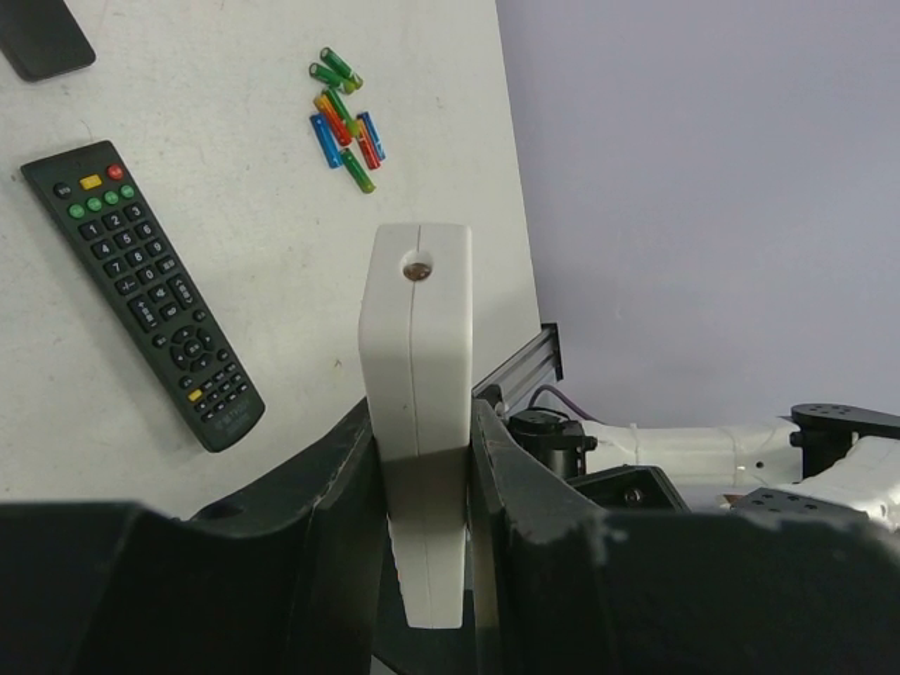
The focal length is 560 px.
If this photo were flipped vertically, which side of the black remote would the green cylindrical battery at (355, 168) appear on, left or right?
right
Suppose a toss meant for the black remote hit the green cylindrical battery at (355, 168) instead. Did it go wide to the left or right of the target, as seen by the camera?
right
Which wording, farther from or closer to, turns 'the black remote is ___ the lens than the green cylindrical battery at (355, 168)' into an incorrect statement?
farther from
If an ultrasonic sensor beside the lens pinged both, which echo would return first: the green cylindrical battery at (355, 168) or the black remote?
the black remote
